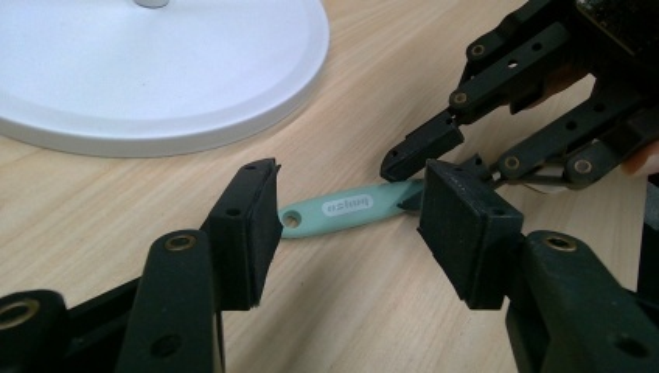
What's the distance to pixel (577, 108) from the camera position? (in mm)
Around 124 mm
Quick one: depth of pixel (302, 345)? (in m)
Around 0.122 m
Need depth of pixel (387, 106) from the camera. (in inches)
Around 8.1 in
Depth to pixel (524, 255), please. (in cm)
Around 6.9 cm
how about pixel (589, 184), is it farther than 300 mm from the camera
No
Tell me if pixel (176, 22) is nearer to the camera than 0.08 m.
No
